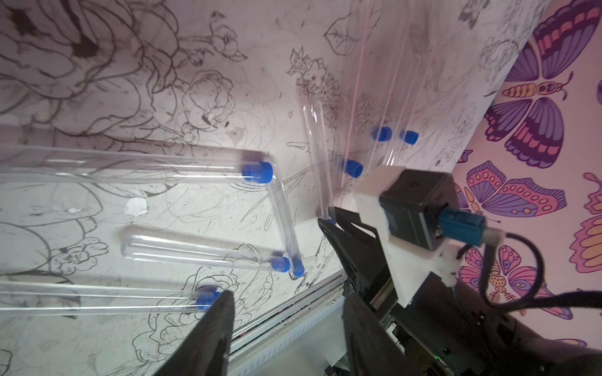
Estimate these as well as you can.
Quick one: gripper-relative move to the held tube @ column 317, row 156, all three components? A rough figure will do. -> The held tube @ column 317, row 156 is 26 millimetres right, 19 millimetres up and 130 millimetres forward.
If I'm looking through this camera, how far away is the stoppered tube @ column 97, row 298? A rough figure will do. -> Somewhere near 133 millimetres.
Which way is the stoppered tube @ column 97, row 298 from the gripper, left or right? -> Left, I think.
